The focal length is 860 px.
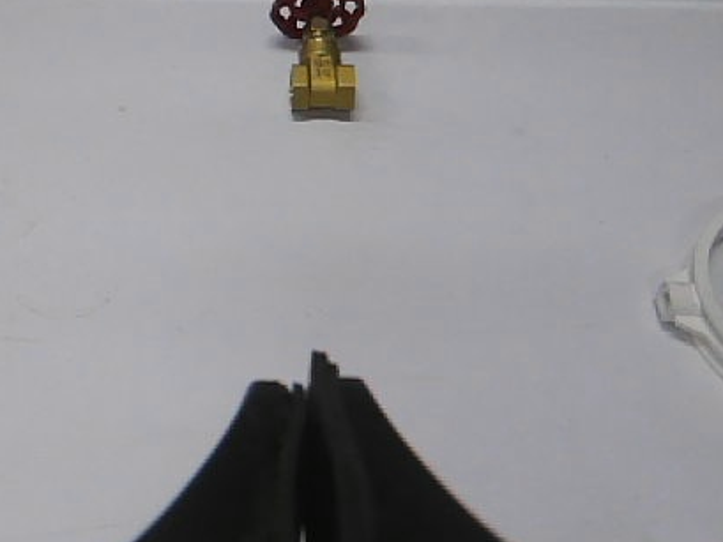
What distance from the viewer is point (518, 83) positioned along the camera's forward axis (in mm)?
491

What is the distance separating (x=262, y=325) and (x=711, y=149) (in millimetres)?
262

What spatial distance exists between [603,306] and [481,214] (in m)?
0.07

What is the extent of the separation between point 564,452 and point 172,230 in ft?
0.65

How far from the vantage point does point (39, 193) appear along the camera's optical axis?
410 mm

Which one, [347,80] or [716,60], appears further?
[716,60]

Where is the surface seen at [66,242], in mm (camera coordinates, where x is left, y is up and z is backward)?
(137, 13, -393)

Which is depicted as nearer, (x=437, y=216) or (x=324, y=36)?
(x=437, y=216)

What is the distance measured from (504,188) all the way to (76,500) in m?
0.25

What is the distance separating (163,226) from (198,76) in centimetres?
10.9

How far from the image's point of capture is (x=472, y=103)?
1.571ft

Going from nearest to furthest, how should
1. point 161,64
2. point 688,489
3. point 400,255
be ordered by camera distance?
point 688,489 < point 400,255 < point 161,64

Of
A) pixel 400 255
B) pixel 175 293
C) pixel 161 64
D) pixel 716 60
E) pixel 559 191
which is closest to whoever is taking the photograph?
pixel 175 293

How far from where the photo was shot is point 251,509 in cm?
8.4

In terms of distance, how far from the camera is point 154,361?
14.22 inches

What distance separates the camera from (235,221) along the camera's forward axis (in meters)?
0.41

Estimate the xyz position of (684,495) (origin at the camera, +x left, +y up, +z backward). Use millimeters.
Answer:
(-124, -86, -350)

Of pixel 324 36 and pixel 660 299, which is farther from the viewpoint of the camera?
pixel 324 36

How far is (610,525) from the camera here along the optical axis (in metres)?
0.34

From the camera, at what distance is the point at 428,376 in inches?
14.58

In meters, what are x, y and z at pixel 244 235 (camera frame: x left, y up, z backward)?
(0.055, 0.017, -0.407)

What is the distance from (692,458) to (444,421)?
0.10 meters

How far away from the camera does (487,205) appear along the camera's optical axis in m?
0.43
